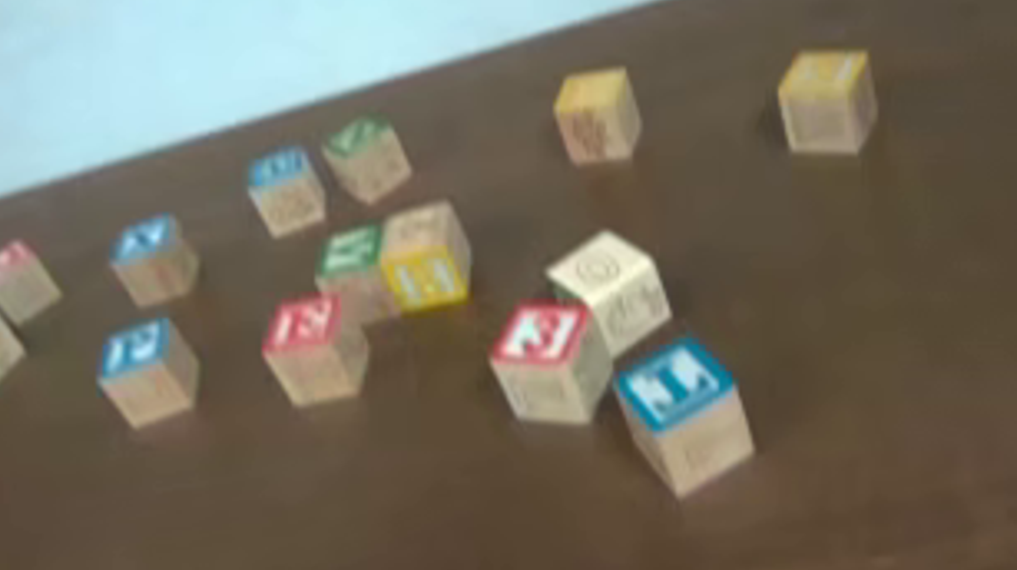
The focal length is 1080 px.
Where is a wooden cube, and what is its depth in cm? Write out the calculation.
Location: (829, 101)
Edges: (828, 51), (828, 150)
Span in the image = 150 − 51 = 99 px
Real span ≈ 4.3 cm
Depth = focal length × real span / span in the image = 1080 × 4.3 / 99 = 46.9 cm
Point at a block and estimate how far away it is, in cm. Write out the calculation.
Location: (684, 409)
Edges: (651, 359), (721, 471)
Span in the image = √((721 − 651)² + (471 − 359)²) = 132 px
Real span ≈ 4.2 cm
Depth = focal length × real span / span in the image = 1080 × 4.2 / 132 = 34.4 cm
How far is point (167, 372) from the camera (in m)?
0.46
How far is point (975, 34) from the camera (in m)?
0.49
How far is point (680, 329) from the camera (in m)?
0.41
